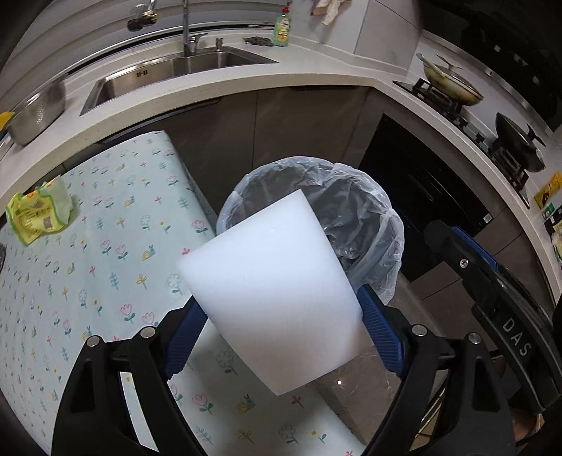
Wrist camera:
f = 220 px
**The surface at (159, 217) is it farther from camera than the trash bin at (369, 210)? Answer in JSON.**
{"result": false}

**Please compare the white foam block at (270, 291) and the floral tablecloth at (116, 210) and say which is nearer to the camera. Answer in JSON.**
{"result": "white foam block"}

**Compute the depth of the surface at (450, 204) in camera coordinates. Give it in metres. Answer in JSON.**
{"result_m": 0.640}

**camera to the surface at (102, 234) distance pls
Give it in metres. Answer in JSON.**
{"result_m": 0.220}

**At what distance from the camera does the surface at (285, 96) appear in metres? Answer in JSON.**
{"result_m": 0.529}

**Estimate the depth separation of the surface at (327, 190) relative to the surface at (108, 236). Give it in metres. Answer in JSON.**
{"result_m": 0.133}

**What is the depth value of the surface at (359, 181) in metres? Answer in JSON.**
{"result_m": 0.322}

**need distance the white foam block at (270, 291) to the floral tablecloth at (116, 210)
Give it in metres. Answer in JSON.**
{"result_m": 0.281}

